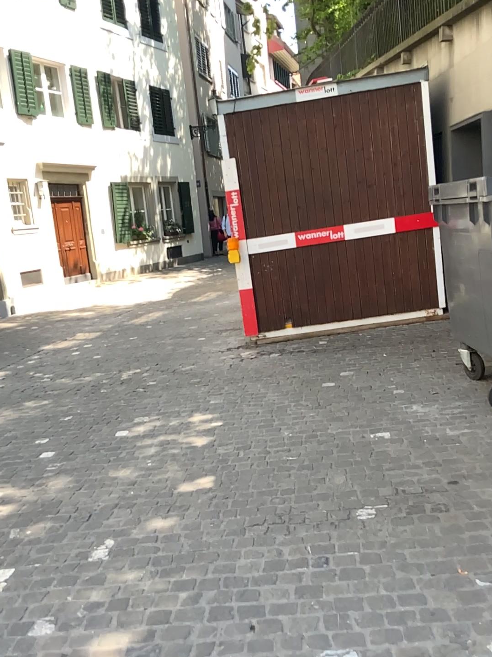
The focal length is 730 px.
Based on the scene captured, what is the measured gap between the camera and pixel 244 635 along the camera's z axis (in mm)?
2310

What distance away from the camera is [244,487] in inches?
142

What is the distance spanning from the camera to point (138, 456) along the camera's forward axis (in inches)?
172

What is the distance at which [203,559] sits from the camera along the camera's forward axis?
286 cm

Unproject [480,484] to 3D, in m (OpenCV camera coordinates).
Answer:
(1.06, 0.70, 3.29)

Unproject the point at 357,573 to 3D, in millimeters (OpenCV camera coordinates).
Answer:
(404, 889, 2620)

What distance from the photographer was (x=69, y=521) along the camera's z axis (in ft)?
11.3

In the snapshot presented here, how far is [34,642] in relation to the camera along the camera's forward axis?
2.40 metres

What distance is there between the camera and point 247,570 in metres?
2.74

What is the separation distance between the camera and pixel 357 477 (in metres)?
3.57

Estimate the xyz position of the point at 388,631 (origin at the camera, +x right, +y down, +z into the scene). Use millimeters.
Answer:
(445, 948, 2253)

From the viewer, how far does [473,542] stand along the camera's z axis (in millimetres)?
2754
